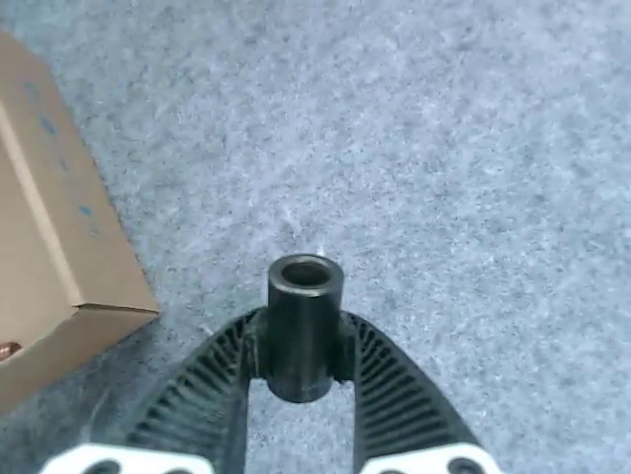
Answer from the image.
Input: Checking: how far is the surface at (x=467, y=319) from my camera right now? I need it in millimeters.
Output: about 172 millimetres
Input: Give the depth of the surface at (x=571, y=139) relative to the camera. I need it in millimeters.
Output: about 180 millimetres
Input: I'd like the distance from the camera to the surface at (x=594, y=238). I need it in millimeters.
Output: about 171 millimetres
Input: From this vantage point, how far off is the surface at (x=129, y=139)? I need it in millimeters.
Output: about 214 millimetres
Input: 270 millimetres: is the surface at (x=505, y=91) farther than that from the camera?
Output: no
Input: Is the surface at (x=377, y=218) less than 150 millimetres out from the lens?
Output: no
